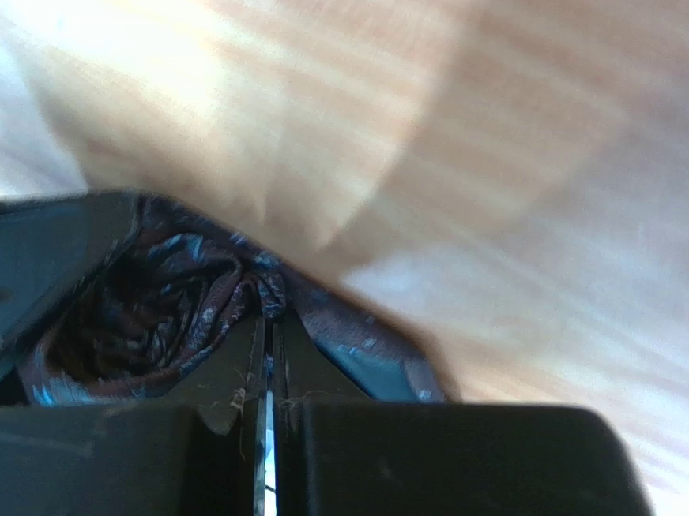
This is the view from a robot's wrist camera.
What is the distance between the camera and pixel (24, 151)?

Approx. 14.4 cm

Quick one: depth of pixel (452, 136)?

Approx. 7.7 cm

Could you estimate how far pixel (512, 437) is from the camera?

Approx. 3.5 cm

What's the length of the vector from pixel (512, 437) to pixel (450, 293)?

Approx. 8.3 cm

Please verify whether the lens is less than 6 cm from pixel (658, 403). True or false?

False

